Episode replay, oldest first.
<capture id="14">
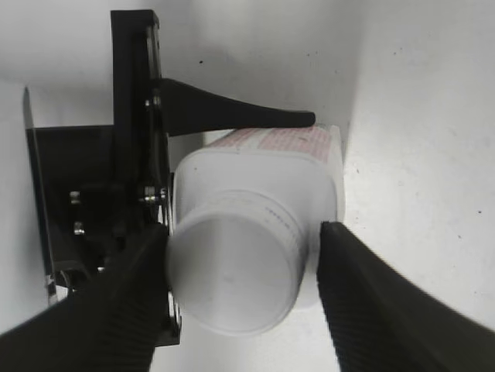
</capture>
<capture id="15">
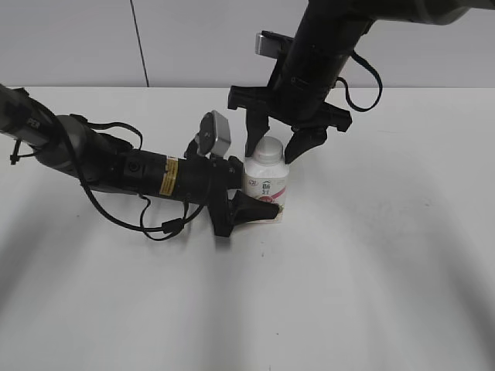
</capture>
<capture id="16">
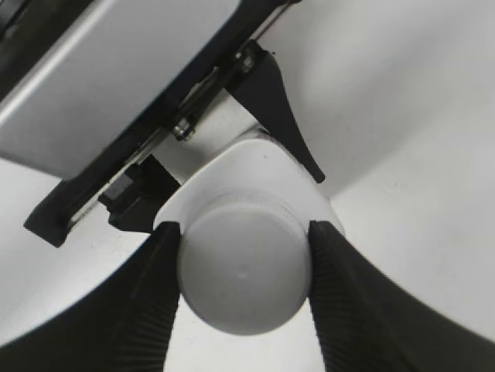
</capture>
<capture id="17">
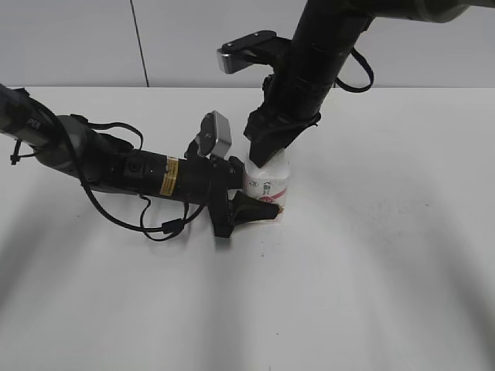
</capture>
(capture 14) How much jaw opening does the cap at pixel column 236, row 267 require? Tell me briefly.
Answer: About 0.035 m.
